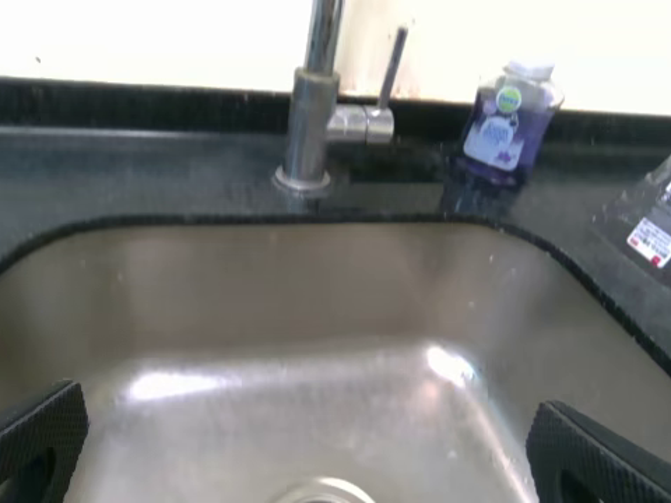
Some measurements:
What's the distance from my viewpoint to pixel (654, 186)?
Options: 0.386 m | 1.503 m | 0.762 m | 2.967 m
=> 0.386 m
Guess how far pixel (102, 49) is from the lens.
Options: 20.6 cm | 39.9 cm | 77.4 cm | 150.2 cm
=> 39.9 cm
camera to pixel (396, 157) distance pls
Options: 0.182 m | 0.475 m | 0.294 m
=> 0.475 m
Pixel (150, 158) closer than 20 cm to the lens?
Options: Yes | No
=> No
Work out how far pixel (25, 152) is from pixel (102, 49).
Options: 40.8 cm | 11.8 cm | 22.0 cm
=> 11.8 cm
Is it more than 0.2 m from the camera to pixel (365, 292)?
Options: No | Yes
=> Yes
